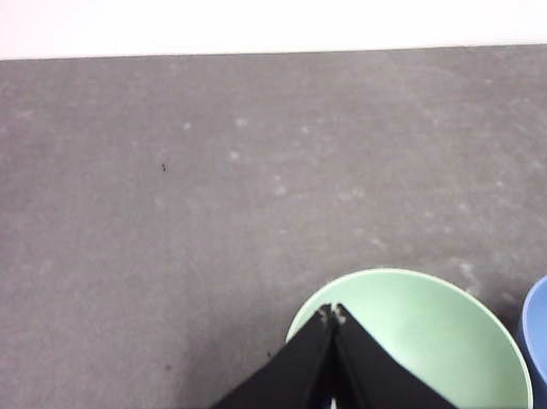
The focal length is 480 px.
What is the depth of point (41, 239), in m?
0.440
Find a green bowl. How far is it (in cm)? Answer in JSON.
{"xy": [437, 330], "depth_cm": 35.0}
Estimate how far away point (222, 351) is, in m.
0.371
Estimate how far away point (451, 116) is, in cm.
67.6
